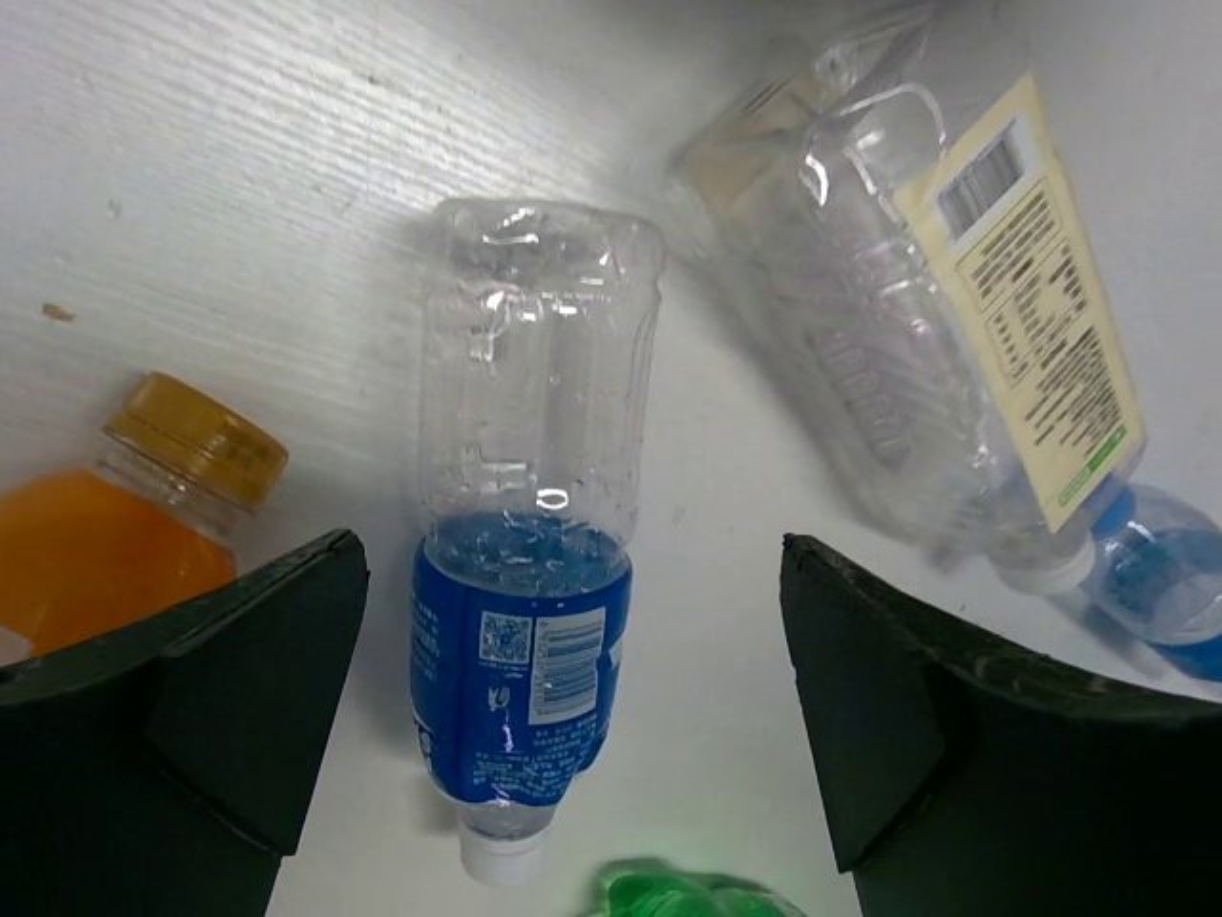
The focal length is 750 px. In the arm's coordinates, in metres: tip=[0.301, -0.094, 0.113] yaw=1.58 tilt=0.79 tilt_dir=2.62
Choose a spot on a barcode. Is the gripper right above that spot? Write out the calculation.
Barcode: pixel (566, 644)
Going straight down, the gripper lands at: (438, 456)
Error right in the picture ~ 0.016 m
Error up in the picture ~ -0.041 m
Picture right, in the arm's axes = (cos(yaw), sin(yaw)) = (cos(1.58), sin(1.58)) = (-0.009, 1.000)
Picture up, in the arm's axes = (-sin(yaw), cos(yaw)) = (-1.000, -0.009)
Move = error right * picture right + error up * picture up = 0.016 * (-0.009, 1.000) + (-0.041) * (-1.000, -0.009) = (0.041, 0.016) m
Goal = tip + move = (0.301, -0.094) + (0.041, 0.016) = (0.342, -0.078) m
Distance to move = sqrt(0.041**2 + 0.016**2) = 0.044 m
Lined up (within 0.02 m)? 0.044 >= 0.02, so no
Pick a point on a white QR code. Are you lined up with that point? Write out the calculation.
White QR code: pixel (503, 631)
Going straight down, the gripper lands at: (438, 456)
Error right in the picture ~ 0.000 m
Error up in the picture ~ -0.035 m
Picture right, in the arm's axes = (cos(yaw), sin(yaw)) = (cos(1.58), sin(1.58)) = (-0.009, 1.000)
Picture up, in the arm's axes = (-sin(yaw), cos(yaw)) = (-1.000, -0.009)
Move = error right * picture right + error up * picture up = 0.000 * (-0.009, 1.000) + (-0.035) * (-1.000, -0.009) = (0.035, 0.000) m
Goal = tip + move = (0.301, -0.094) + (0.035, 0.000) = (0.336, -0.094) m
Distance to move = sqrt(0.035**2 + 0.000**2) = 0.035 m
Lined up (within 0.02 m)? 0.035 >= 0.02, so no
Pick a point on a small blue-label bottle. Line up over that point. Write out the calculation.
Small blue-label bottle: pixel (541, 297)
Going straight down, the gripper lands at: (438, 456)
Error right in the picture ~ 0.034 m
Error up in the picture ~ 0.049 m
Picture right, in the arm's axes = (cos(yaw), sin(yaw)) = (cos(1.58), sin(1.58)) = (-0.009, 1.000)
Picture up, in the arm's axes = (-sin(yaw), cos(yaw)) = (-1.000, -0.009)
Move = error right * picture right + error up * picture up = 0.034 * (-0.009, 1.000) + 0.049 * (-1.000, -0.009) = (-0.049, 0.034) m
Goal = tip + move = (0.301, -0.094) + (-0.049, 0.034) = (0.252, -0.060) m
Distance to move = sqrt((-0.049)**2 + 0.034**2) = 0.060 m
Lined up already (within 0.02 m)? 0.060 >= 0.02, so no
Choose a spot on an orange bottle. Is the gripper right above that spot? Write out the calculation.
Orange bottle: pixel (111, 543)
Going straight down, the gripper lands at: (438, 456)
Error right in the picture ~ -0.084 m
Error up in the picture ~ -0.003 m
Picture right, in the arm's axes = (cos(yaw), sin(yaw)) = (cos(1.58), sin(1.58)) = (-0.009, 1.000)
Picture up, in the arm's axes = (-sin(yaw), cos(yaw)) = (-1.000, -0.009)
Move = error right * picture right + error up * picture up = -0.084 * (-0.009, 1.000) + (-0.003) * (-1.000, -0.009) = (0.004, -0.084) m
Goal = tip + move = (0.301, -0.094) + (0.004, -0.084) = (0.305, -0.178) m
Distance to move = sqrt(0.004**2 + (-0.084)**2) = 0.084 m
Lined up (within 0.02 m)? 0.084 >= 0.02, so no
